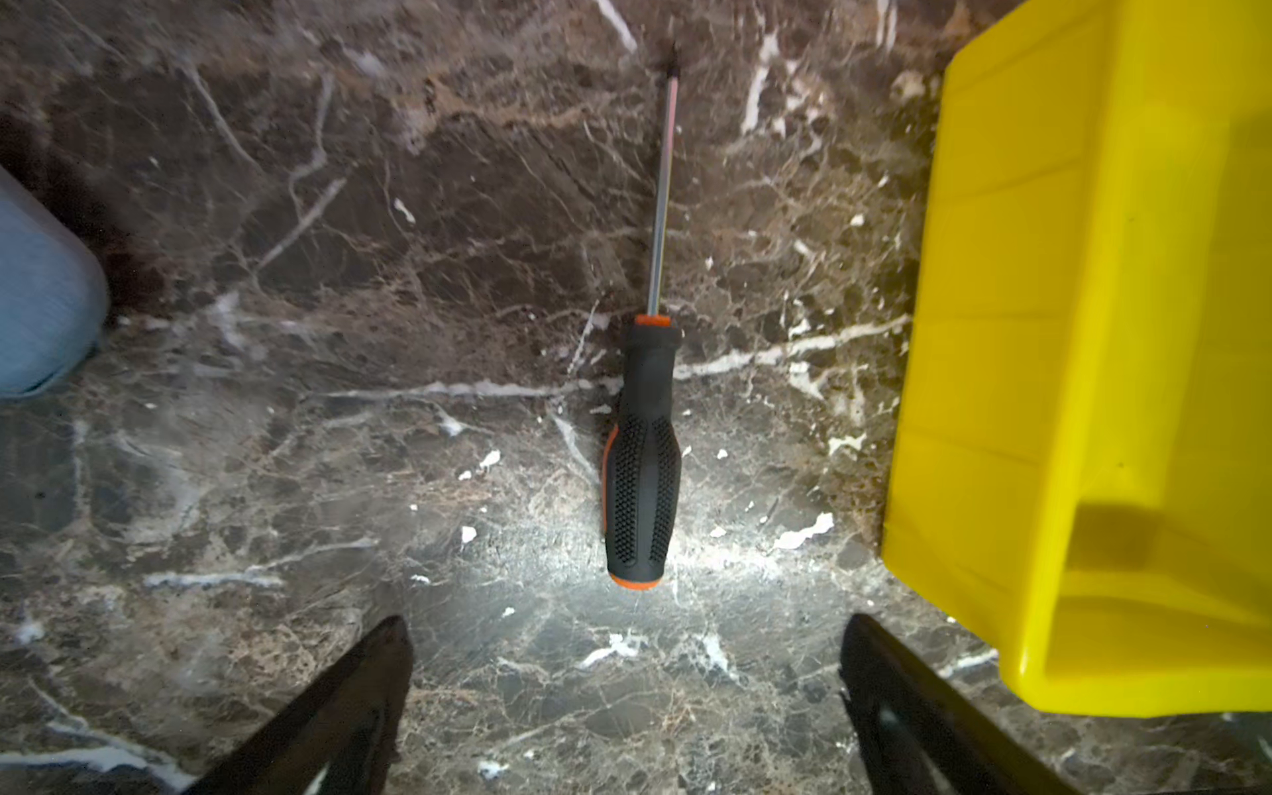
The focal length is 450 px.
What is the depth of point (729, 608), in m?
0.20
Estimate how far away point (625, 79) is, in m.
0.18
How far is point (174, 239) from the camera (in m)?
0.16
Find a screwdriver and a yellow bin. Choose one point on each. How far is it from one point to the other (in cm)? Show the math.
Screwdriver: pixel (642, 451), depth ≈ 16.3 cm
Yellow bin: pixel (1137, 357), depth ≈ 22.0 cm
Offset across the image ≈ 25.0 cm
Depth offset = 22.0 − 16.3 = 5.7 cm
Total distance = √(offset across the image² + depth offset²) = √(25.0² + 5.7²) = 25.6 cm
